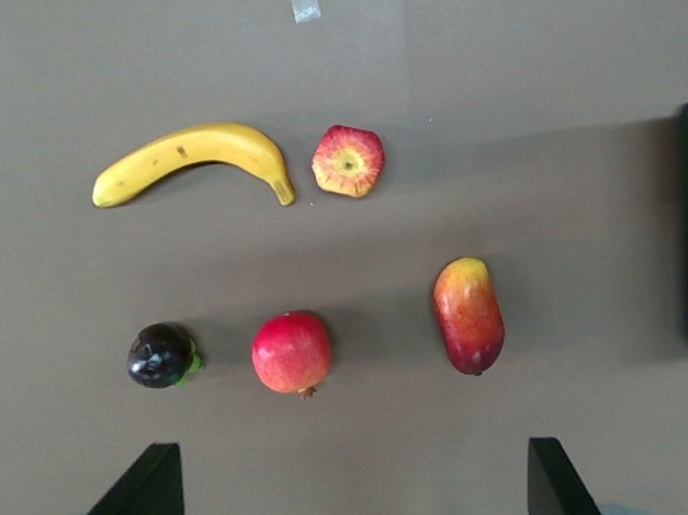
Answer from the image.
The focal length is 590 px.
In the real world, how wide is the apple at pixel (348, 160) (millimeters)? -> 63
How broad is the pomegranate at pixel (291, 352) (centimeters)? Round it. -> 8
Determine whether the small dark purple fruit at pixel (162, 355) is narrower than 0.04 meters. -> No
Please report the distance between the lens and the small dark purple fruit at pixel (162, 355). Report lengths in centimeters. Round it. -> 57
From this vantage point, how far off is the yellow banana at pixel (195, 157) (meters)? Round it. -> 0.54
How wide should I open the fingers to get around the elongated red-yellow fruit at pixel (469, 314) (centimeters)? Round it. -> 6
